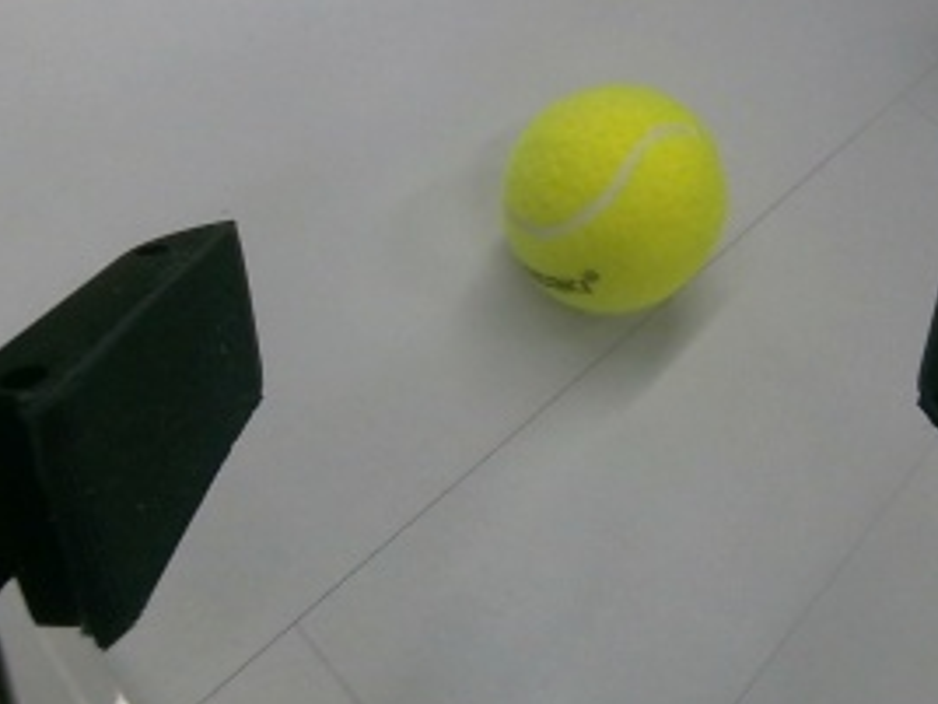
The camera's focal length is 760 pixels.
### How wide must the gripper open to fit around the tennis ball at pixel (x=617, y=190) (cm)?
6.3 centimeters

